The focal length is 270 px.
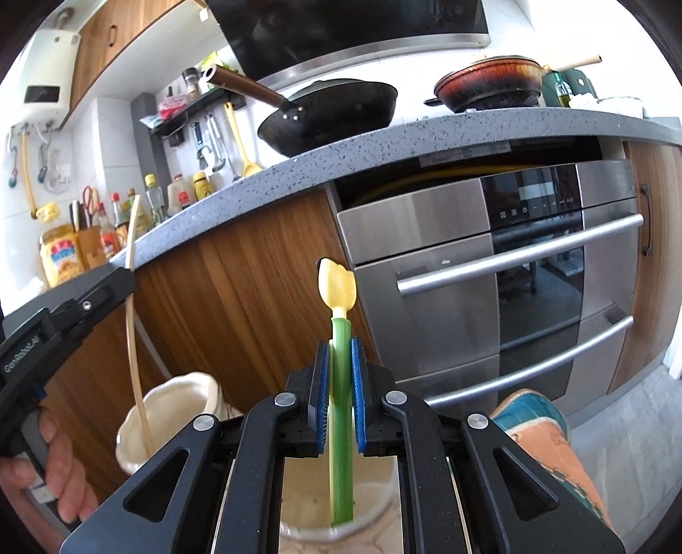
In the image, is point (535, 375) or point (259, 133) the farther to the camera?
point (259, 133)

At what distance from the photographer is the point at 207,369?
45.6 cm

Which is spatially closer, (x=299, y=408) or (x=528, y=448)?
(x=299, y=408)

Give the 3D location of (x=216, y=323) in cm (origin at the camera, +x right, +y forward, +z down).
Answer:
(-21.3, 41.4, 7.8)

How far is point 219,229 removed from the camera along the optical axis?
35.9 cm

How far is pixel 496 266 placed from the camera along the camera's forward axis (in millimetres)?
289

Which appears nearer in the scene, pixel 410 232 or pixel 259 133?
pixel 410 232

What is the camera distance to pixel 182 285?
39.9 cm

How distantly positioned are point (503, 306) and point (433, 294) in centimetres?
12.3

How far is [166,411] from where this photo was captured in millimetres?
130

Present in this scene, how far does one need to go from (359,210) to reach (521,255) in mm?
221

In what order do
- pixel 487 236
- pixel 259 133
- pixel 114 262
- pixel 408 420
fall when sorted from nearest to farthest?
pixel 408 420, pixel 487 236, pixel 114 262, pixel 259 133

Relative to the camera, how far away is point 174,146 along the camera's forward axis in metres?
0.84

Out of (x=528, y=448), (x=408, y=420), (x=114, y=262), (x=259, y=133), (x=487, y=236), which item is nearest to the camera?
(x=408, y=420)

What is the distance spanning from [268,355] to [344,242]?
9.06 inches

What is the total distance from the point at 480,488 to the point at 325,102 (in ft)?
1.84

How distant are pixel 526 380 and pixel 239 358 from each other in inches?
19.96

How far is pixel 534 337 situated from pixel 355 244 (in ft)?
1.15

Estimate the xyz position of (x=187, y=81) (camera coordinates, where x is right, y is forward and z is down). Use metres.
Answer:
(-0.573, 0.660, -0.735)

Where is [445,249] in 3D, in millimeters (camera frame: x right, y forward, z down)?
(140, 334, -37)

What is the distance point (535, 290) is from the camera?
337 mm

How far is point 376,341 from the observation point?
38.8 cm

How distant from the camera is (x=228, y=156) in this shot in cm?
82.9
